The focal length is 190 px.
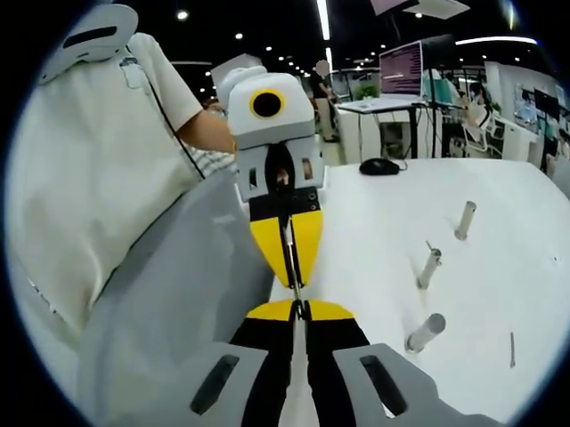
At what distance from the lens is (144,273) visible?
155 millimetres

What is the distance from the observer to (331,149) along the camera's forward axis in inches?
123.08

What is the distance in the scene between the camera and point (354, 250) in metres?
0.277

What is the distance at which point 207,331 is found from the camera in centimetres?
19.2

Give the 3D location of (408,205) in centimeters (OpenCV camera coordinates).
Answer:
(22.5, -2.3, 32.6)

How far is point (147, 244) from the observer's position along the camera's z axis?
0.552 feet

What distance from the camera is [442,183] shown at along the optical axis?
0.357 m

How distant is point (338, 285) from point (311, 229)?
14.8cm

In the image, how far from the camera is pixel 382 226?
0.302 metres

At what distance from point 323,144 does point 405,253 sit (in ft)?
11.802

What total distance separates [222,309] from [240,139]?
0.693 ft

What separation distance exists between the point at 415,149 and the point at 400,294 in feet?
2.616

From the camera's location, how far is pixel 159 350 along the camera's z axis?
132mm

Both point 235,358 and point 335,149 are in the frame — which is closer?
point 235,358

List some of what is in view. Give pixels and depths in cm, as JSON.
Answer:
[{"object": "held cotter", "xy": [290, 259], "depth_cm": 12.0}]

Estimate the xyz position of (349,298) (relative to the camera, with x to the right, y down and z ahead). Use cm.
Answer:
(6.9, 10.1, 21.4)

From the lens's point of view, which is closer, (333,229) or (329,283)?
(329,283)

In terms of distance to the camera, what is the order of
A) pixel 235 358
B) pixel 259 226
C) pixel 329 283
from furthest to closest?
pixel 329 283, pixel 259 226, pixel 235 358
